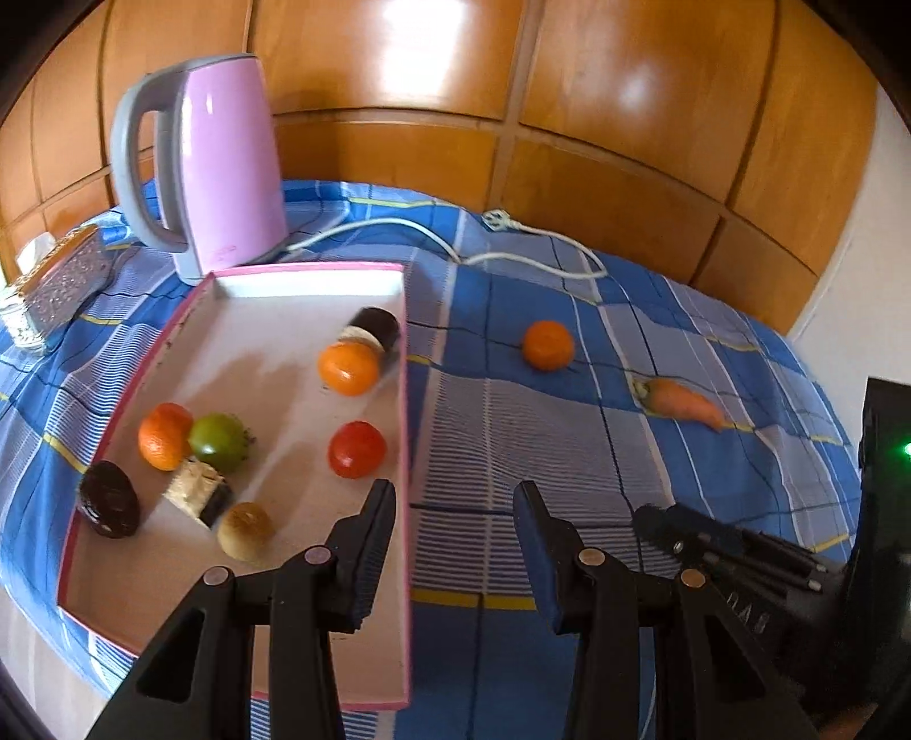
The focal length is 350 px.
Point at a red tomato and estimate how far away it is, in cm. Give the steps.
Location: (356, 449)
Edge pixels: (335, 433), (377, 469)
Apparent span = sqrt((377 - 335)^2 + (469 - 433)^2) = 55 px
True span: about 2.8 cm
Distance from the camera = focal length * true span / apparent span = 350 * 2.8 / 55 = 17.8 cm
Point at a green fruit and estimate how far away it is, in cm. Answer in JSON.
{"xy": [219, 441], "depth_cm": 14.8}
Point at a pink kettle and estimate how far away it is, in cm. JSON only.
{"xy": [227, 165], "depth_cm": 21.6}
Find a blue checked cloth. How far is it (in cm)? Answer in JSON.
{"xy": [495, 432], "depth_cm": 21.8}
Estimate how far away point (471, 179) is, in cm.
42.0
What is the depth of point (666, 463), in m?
0.223
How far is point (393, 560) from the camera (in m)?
0.150
